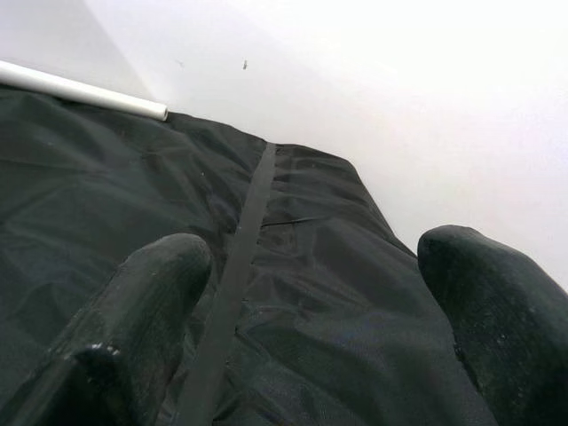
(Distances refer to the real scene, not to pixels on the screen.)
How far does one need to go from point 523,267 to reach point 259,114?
0.494 metres

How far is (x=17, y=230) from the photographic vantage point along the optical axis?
202 millimetres

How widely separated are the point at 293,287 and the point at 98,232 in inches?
4.84

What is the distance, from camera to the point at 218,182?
353 millimetres

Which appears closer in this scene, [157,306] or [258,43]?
[157,306]

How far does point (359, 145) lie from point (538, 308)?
49.4cm

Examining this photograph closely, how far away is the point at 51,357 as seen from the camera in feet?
0.184

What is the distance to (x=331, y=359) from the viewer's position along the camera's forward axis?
0.156m

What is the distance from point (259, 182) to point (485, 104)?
13.99 inches

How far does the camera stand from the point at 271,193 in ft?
1.178

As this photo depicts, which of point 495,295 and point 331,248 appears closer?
point 495,295

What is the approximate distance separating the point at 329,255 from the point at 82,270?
0.494ft

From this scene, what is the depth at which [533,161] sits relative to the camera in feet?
1.714

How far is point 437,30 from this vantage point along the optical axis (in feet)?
1.563

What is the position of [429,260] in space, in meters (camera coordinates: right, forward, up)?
(0.040, 0.097, -0.014)

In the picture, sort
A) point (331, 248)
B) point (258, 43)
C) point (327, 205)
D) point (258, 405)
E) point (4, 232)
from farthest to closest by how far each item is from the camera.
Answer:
point (258, 43)
point (327, 205)
point (331, 248)
point (4, 232)
point (258, 405)

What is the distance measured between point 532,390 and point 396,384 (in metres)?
0.093

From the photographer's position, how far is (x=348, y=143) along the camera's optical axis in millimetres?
537

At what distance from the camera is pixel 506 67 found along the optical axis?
0.484m

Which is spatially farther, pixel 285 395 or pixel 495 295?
pixel 285 395

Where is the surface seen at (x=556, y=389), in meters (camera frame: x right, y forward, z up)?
(0.043, 0.057, -0.029)

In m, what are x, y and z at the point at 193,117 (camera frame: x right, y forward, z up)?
(-0.133, 0.527, 0.134)

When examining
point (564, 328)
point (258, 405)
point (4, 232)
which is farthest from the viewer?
point (4, 232)
